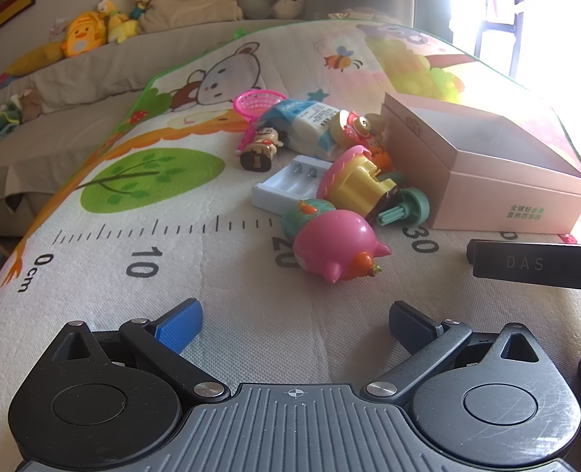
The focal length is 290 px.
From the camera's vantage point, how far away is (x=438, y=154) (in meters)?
0.199

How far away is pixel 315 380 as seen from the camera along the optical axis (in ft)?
0.411

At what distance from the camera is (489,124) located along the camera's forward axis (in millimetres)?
330

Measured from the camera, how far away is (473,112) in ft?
1.060

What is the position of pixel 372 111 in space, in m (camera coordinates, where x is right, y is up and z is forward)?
(0.153, 0.234, 0.500)

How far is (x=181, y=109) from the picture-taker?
61.9 centimetres

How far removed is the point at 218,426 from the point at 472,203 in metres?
0.224

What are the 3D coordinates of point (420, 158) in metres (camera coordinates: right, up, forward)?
(0.114, 0.068, 0.232)

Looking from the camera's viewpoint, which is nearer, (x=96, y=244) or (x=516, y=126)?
(x=96, y=244)

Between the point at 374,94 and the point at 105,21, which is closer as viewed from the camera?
the point at 374,94

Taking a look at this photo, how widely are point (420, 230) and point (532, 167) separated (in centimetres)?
11.6

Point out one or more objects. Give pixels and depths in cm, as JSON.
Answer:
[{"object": "pink pig toy", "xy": [333, 249], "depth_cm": 15.5}, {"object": "pink basket", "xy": [257, 104], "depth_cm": 39.1}, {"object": "tissue pack", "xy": [306, 126], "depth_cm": 29.1}, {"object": "white battery charger", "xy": [290, 184], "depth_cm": 24.2}, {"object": "cartoon play mat", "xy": [137, 226], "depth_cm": 21.1}]

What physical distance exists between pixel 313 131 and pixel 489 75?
0.505m

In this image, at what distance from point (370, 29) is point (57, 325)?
0.760 metres

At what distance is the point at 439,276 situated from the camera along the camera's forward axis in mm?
177

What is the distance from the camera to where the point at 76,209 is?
230mm

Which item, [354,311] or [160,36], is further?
[160,36]

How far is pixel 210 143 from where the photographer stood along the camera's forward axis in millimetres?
340
